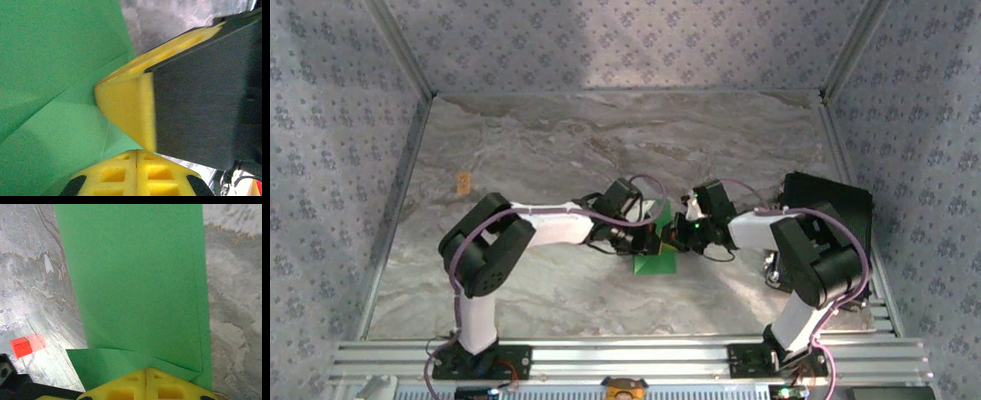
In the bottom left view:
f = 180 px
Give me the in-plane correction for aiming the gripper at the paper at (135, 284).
Adjust 5 mm to the left and 48 mm up.

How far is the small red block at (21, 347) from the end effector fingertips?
It measures 395 mm.

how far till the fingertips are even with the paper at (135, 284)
About 10 mm, forward only.

